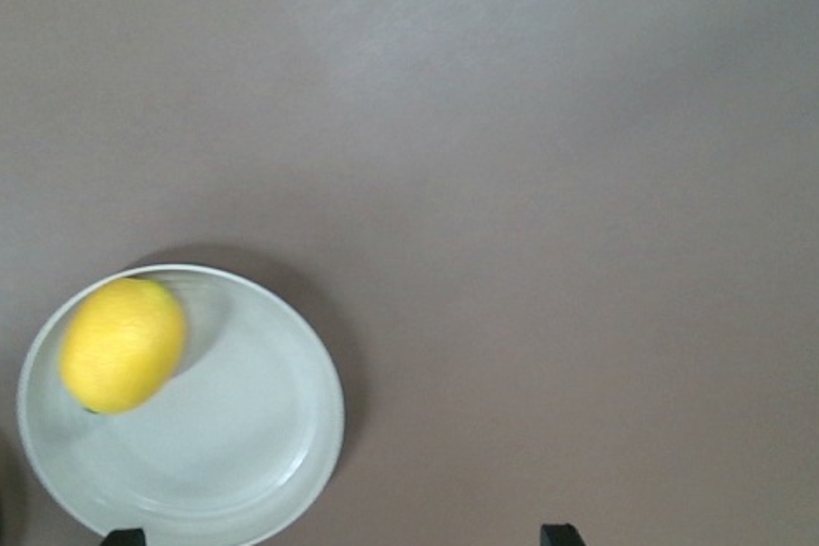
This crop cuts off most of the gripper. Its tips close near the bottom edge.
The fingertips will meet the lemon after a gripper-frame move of 5.3 inches left, 0.3 inches up and 8.2 inches forward.
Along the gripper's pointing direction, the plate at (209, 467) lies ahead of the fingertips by 10.9 inches.
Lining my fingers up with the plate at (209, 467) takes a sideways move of 4.2 inches left.
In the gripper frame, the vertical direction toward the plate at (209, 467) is down.
